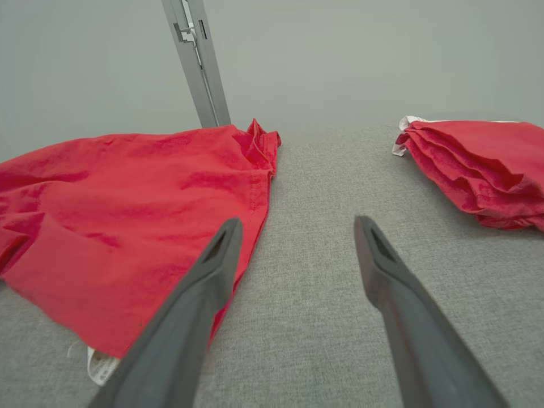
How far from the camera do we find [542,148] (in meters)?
0.238

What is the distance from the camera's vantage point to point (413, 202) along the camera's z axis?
23.7 cm

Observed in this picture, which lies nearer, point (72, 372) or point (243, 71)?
point (72, 372)

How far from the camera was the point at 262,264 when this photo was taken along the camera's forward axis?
20.5 cm

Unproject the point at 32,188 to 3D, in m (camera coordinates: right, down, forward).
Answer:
(-0.246, -0.015, 0.289)

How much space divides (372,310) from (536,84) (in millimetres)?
825

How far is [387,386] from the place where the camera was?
140 millimetres

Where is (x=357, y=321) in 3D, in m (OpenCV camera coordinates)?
(0.052, 0.071, 0.165)

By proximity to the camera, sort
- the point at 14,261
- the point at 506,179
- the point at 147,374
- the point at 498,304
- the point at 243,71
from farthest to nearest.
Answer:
the point at 243,71 > the point at 14,261 > the point at 506,179 > the point at 498,304 > the point at 147,374

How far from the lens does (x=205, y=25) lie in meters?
0.575

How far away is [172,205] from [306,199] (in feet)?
0.402

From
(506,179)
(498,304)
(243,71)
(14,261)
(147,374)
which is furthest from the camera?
(243,71)

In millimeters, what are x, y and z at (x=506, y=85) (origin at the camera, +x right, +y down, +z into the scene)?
(569, -289, 629)

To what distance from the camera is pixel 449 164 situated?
0.224 m

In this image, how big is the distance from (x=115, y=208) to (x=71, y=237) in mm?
56

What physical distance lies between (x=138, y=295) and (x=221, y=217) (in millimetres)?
89

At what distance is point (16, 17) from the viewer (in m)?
0.565

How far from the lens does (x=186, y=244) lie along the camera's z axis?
0.218 meters

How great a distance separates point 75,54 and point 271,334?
2.430 feet

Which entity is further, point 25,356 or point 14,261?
point 14,261

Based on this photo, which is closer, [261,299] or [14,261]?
[261,299]

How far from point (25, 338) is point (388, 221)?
0.272 metres

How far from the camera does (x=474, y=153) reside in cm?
20.1
